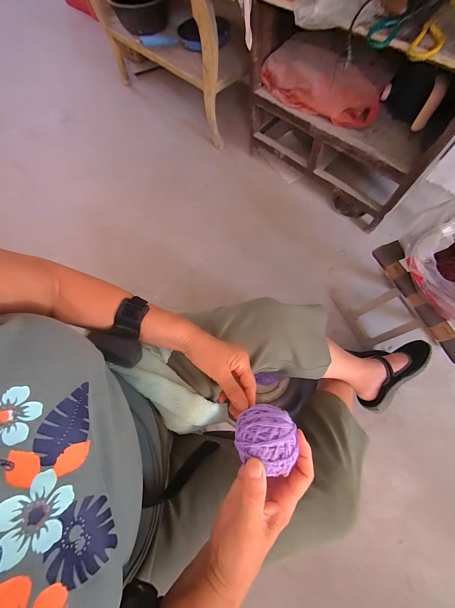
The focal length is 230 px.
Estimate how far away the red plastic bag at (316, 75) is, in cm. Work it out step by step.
Opposite edges: (263, 62), (378, 108)
Physical size ≈ 39.0 cm
Apparent size = √((378 − 263)² + (108 − 62)²) = 124 px
Depth = focal length × physical size ÷ apparent size = 230 × 39.0 ÷ 124 = 72.3 cm
